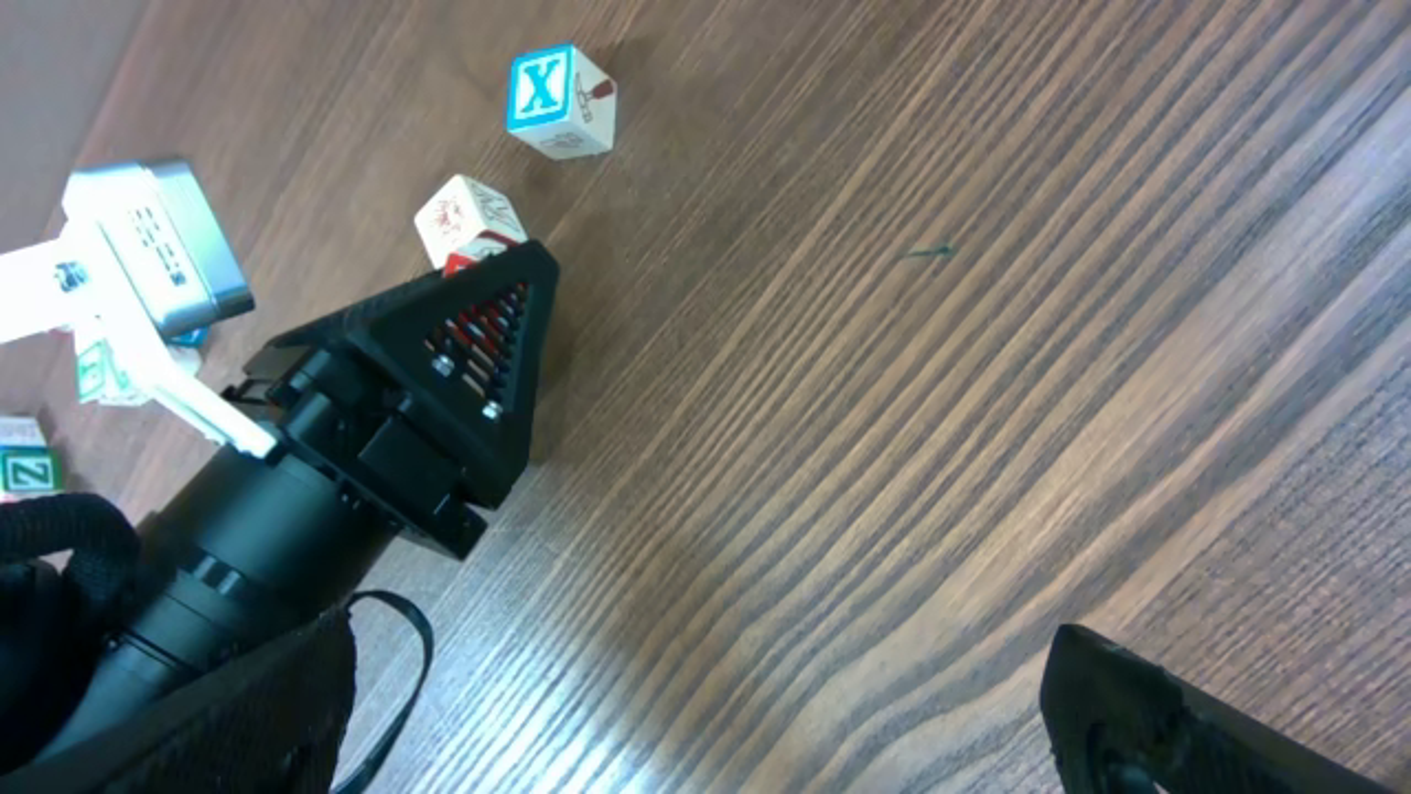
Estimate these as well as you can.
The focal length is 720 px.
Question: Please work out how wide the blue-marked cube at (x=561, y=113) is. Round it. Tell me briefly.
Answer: Around 4 cm, I'd say.

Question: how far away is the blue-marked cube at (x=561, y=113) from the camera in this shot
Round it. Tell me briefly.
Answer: Maybe 26 cm.

